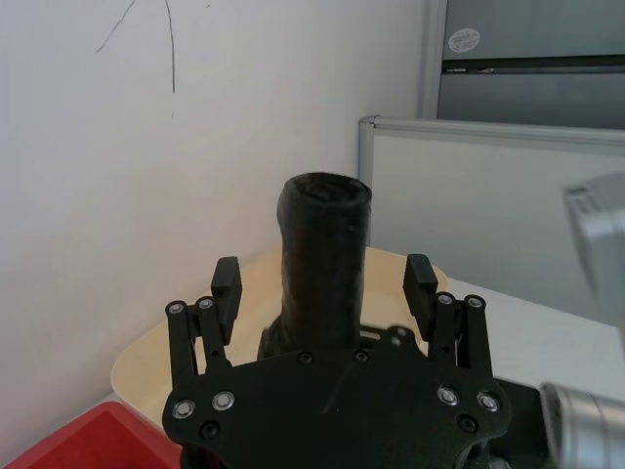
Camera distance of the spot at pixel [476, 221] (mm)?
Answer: 714 mm
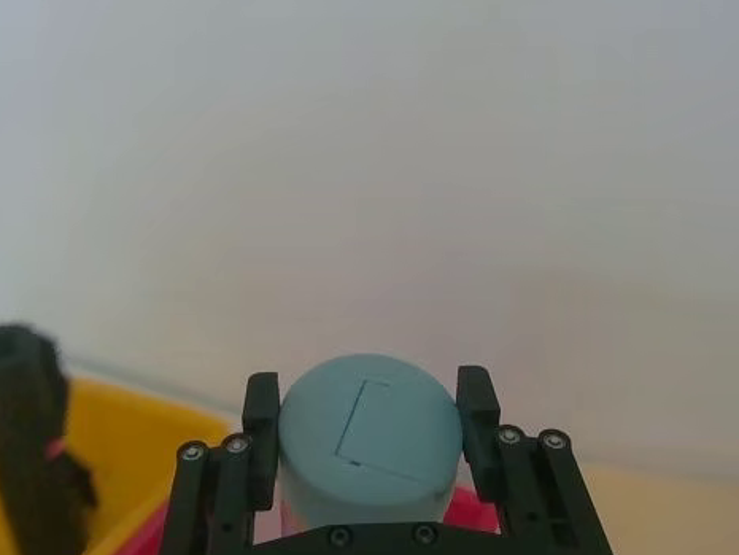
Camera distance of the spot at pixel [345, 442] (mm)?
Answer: 159 mm
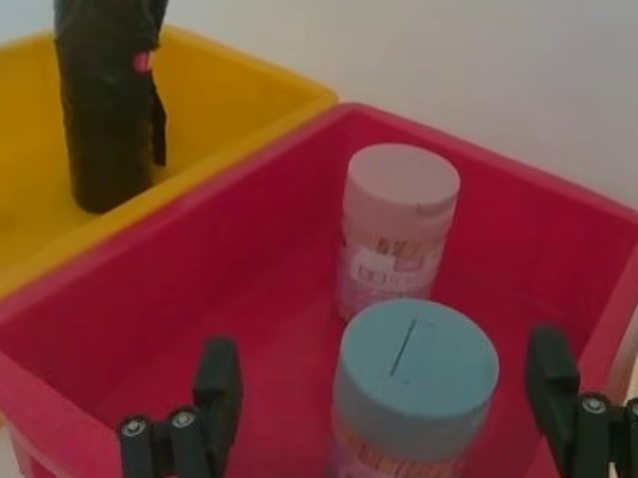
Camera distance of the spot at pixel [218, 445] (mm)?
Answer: 150 mm
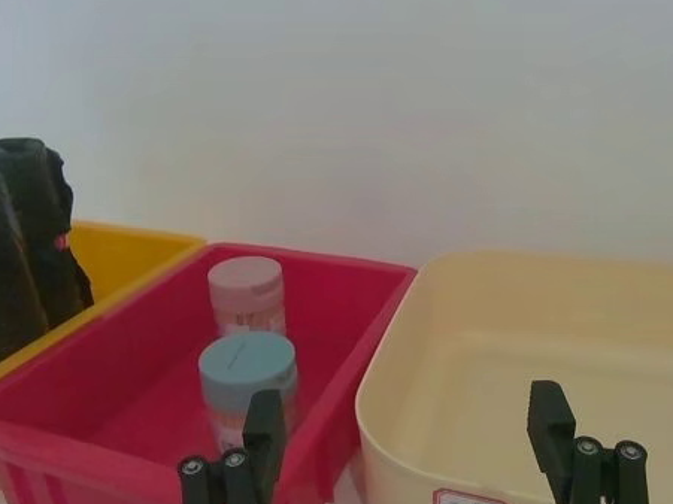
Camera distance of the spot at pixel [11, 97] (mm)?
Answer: 643 mm
